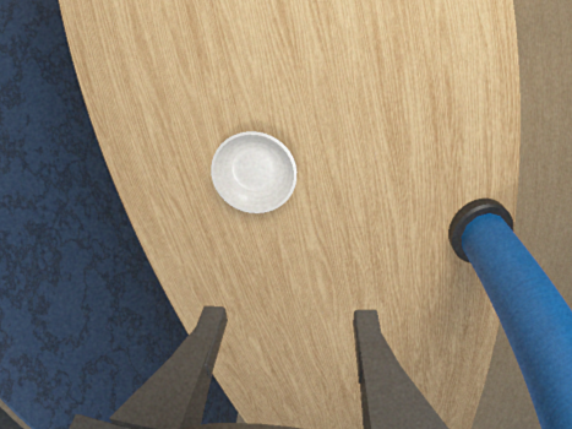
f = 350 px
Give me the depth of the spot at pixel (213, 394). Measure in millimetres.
1198mm

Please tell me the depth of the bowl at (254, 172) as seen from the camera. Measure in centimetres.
40cm

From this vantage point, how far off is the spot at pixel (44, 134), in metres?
0.64m

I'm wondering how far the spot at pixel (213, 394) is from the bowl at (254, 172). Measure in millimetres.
1103mm

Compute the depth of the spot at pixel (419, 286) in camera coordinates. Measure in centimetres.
46cm

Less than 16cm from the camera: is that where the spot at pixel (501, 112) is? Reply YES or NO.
NO

